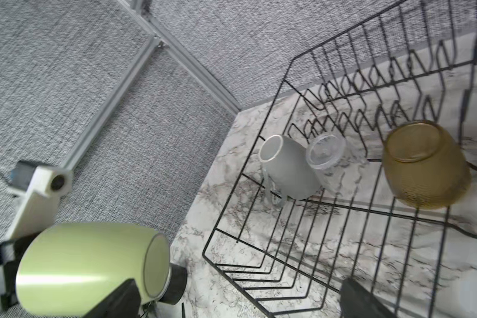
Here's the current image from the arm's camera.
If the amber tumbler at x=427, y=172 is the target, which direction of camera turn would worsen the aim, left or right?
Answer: left
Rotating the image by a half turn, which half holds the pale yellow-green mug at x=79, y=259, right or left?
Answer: right
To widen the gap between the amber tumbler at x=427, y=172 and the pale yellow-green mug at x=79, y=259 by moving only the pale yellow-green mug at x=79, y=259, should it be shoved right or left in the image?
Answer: left
